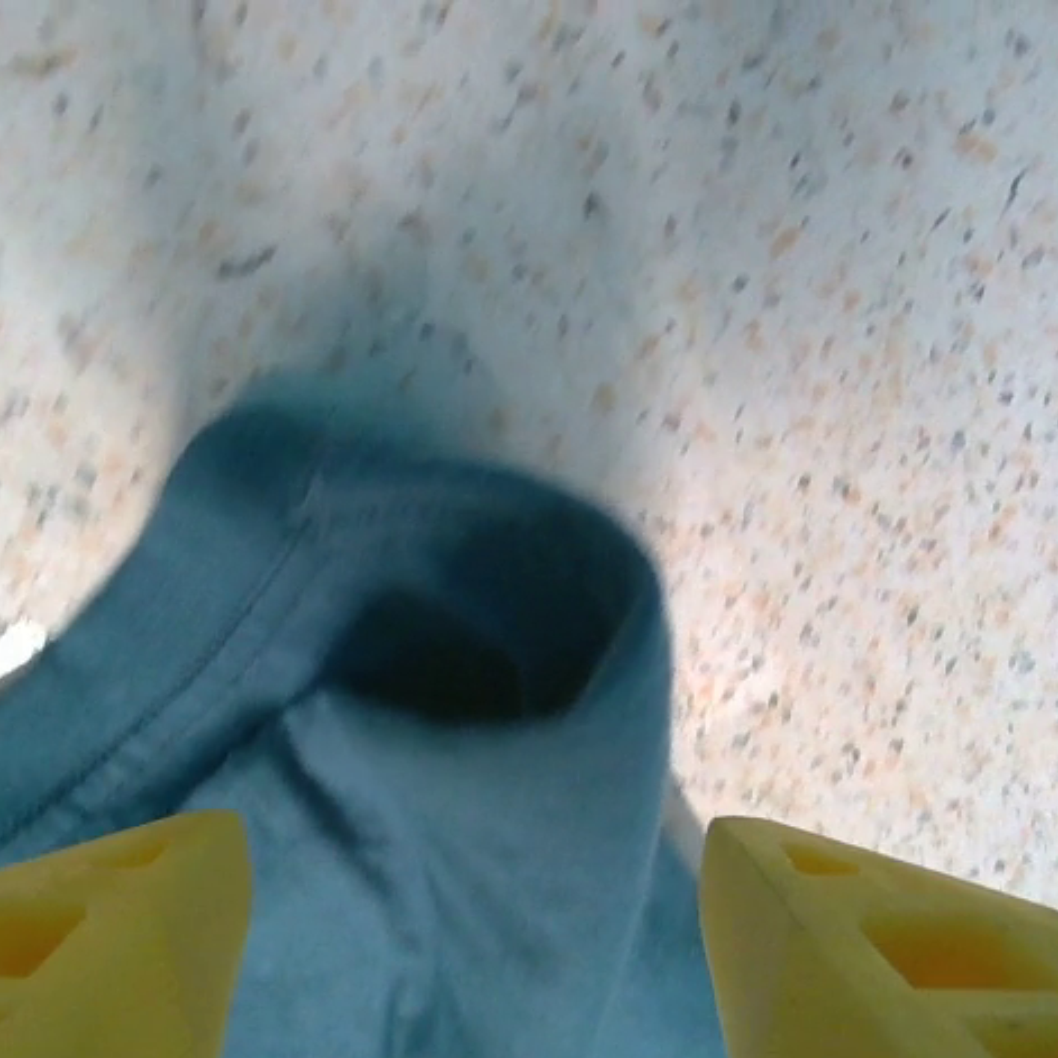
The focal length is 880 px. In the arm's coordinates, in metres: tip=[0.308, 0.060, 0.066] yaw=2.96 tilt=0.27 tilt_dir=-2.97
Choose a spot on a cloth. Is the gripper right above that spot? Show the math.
Cloth: pixel (385, 652)
Spot straight below the gripper: (401, 654)
Gap right in the picture ~ -0.002 m
Gap up in the picture ~ 0.001 m
Picture right, in the arm's axes = (cos(yaw), sin(yaw)) = (cos(2.96), sin(2.96)) = (-0.984, 0.181)
Picture up, in the arm's axes = (-sin(yaw), cos(yaw)) = (-0.181, -0.984)
Move = gap right * picture right + gap up * picture up = -0.002 * (-0.984, 0.181) + 0.001 * (-0.181, -0.984) = (0.002, -0.001) m
Goal = tip + move = (0.308, 0.060) + (0.002, -0.001) = (0.310, 0.059) m
Length of the move = sqrt(0.002**2 + (-0.001)**2) = 0.002 m
Lined up (within 0.02 m)? 0.002 < 0.02, so yes
